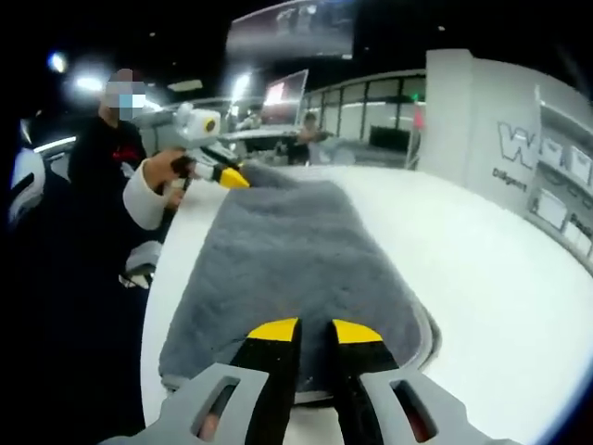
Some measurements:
the spot at pixel (459,342) distance from lens: 13 cm
greater camera distance (the spot at pixel (236,157), the spot at pixel (207,140)): the spot at pixel (236,157)
the spot at pixel (194,146) depth estimate: 28 cm
the spot at pixel (177,260) compared to the spot at pixel (446,358), nearer: the spot at pixel (446,358)
depth of the spot at pixel (240,308): 12 cm
